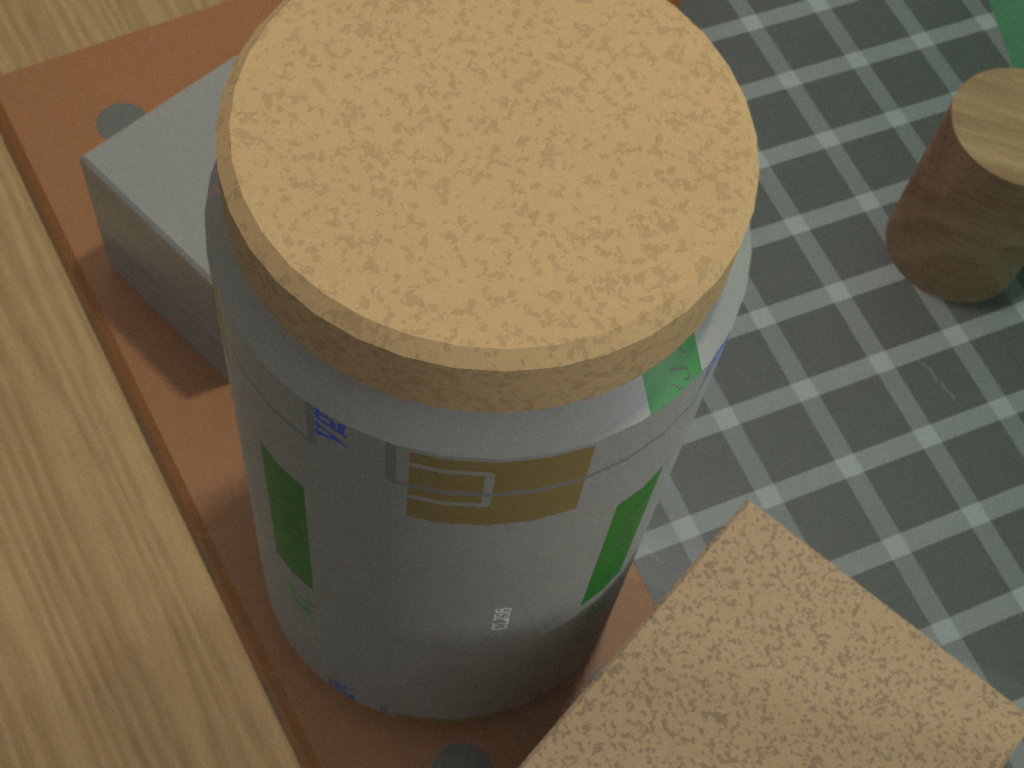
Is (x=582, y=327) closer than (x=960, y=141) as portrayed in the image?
Yes

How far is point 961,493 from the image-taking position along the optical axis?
0.343 m

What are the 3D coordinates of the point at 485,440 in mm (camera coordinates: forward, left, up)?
(189, 3, -7)

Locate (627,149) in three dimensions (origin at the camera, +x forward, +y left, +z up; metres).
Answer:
(0.191, -0.015, 0.031)

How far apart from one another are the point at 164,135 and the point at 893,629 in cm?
18.6

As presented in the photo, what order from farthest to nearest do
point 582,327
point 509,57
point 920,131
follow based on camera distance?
point 920,131 → point 509,57 → point 582,327

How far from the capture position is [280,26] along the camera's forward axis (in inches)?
7.72

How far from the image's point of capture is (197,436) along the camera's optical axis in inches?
13.11

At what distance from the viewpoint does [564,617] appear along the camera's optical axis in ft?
0.852

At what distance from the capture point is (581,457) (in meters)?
0.195

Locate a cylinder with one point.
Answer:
(967, 196)

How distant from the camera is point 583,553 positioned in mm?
232

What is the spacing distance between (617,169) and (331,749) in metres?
0.162

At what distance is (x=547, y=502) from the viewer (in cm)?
20.5

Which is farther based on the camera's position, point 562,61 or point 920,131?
point 920,131

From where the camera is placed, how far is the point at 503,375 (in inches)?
6.94

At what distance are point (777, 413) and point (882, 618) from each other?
0.302 ft

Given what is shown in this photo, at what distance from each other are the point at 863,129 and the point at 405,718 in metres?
0.207
